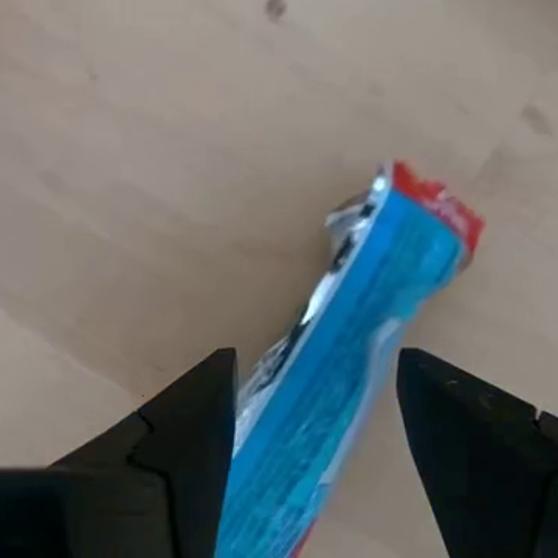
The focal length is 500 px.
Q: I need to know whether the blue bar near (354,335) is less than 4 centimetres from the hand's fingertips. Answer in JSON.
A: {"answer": true}
